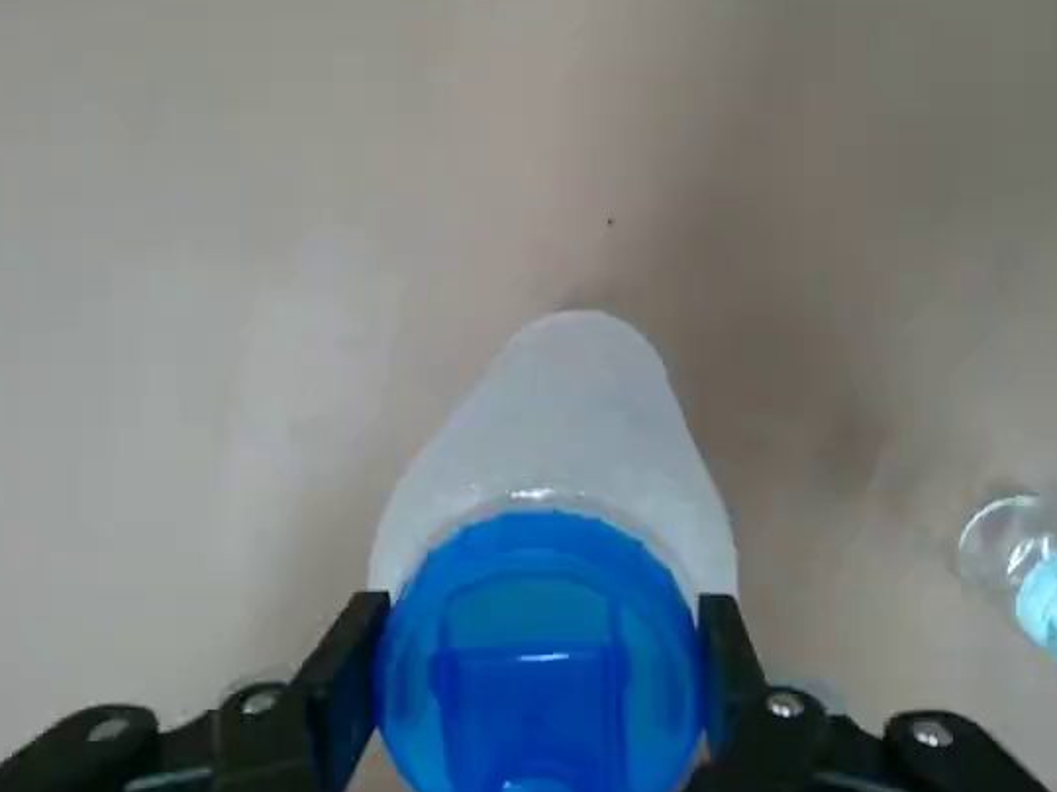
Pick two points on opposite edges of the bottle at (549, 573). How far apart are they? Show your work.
Physical size ~ 7.8 cm
Edge pixels: (369, 573), (736, 573)
Apparent size = 736 - 369 = 367 px
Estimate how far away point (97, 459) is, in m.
0.43
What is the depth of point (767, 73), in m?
0.39
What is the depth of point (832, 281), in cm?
40.4
